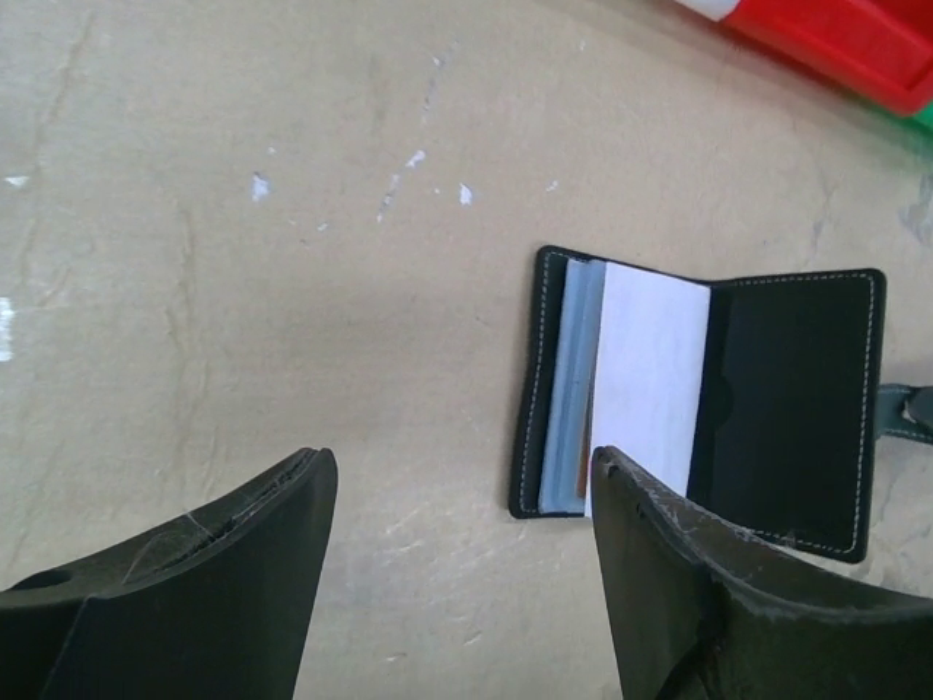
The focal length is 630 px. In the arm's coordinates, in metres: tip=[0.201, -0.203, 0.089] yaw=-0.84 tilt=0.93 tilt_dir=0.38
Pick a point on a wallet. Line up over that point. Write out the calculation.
Wallet: pixel (782, 452)
Going straight down, the gripper lands at: (376, 431)
Gap right in the picture ~ 0.142 m
Gap up in the picture ~ -0.009 m
Picture right, in the arm's axes = (cos(yaw), sin(yaw)) = (cos(-0.84), sin(-0.84)) = (0.667, -0.745)
Picture up, in the arm's axes = (-sin(yaw), cos(yaw)) = (0.745, 0.667)
Move = gap right * picture right + gap up * picture up = 0.142 * (0.667, -0.745) + (-0.009) * (0.745, 0.667) = (0.088, -0.112) m
Target = tip + move = (0.201, -0.203) + (0.088, -0.112) = (0.289, -0.315) m
Length of the move = sqrt(0.088**2 + (-0.112)**2) = 0.142 m
Lined up before the move (within 0.02 m)? 0.142 >= 0.02, so no
